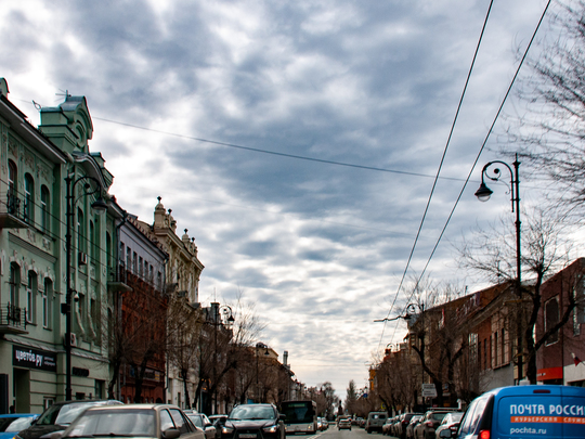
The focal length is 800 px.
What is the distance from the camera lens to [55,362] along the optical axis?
34362 millimetres

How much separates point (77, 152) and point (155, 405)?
89.8 feet

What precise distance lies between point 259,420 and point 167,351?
17580 mm

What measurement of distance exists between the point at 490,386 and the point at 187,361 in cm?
2119

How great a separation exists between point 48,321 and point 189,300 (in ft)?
96.4

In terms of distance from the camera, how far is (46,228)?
113 ft

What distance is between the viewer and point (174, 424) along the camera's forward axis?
40.7ft

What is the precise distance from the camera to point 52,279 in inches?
1358

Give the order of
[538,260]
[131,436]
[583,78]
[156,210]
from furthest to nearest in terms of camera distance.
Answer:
[156,210] → [538,260] → [583,78] → [131,436]

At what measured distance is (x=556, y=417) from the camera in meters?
9.43

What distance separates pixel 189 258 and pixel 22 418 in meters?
46.9

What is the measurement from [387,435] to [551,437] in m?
45.3

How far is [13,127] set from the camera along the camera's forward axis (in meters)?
30.6

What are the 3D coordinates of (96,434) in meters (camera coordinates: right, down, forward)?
(-2.77, 3.04, 11.34)

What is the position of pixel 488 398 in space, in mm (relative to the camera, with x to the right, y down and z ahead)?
(2427, 2219, 9896)

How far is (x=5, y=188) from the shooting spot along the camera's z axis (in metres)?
29.7

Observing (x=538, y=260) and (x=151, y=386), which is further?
(x=151, y=386)

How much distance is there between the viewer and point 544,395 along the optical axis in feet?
31.2

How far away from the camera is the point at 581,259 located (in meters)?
30.5

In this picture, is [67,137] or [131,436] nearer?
[131,436]

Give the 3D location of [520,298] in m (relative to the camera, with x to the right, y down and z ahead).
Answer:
(6.74, 2.34, 23.55)

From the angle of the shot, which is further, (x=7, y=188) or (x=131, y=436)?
(x=7, y=188)

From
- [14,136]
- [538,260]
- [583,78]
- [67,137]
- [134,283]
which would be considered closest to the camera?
[583,78]
